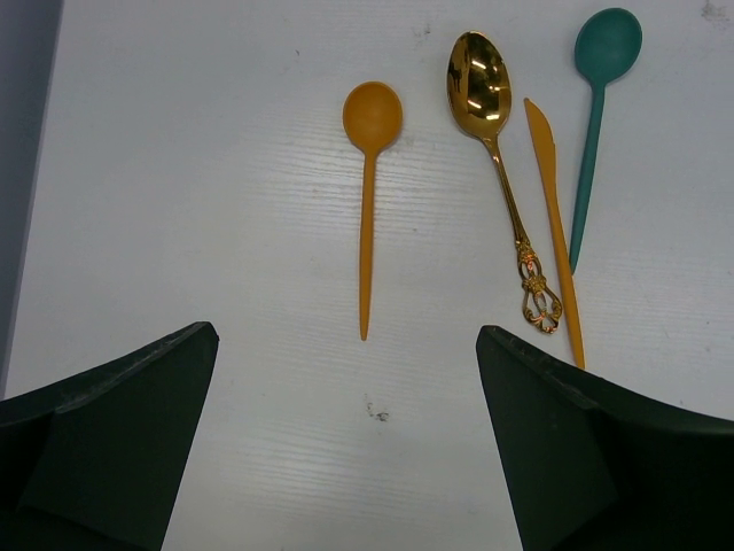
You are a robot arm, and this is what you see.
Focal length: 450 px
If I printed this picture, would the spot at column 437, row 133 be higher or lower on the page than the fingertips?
higher

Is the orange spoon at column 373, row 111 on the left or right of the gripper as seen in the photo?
right

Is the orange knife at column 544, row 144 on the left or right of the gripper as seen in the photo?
right

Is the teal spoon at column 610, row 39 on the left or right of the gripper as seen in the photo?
right

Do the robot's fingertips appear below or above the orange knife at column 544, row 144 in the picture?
below

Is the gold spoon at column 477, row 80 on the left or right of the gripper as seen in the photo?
right

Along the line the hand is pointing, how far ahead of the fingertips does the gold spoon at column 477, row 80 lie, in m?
roughly 0.204 m

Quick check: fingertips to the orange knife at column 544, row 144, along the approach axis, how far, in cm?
roughly 18.6 cm

